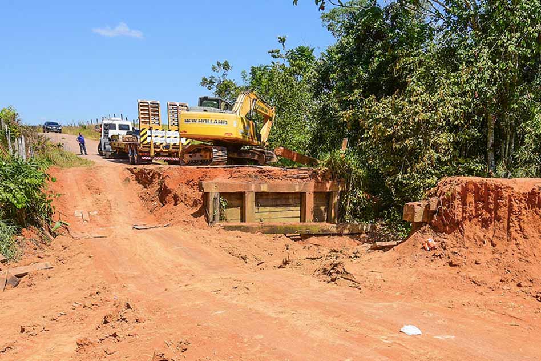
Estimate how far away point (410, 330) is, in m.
4.22
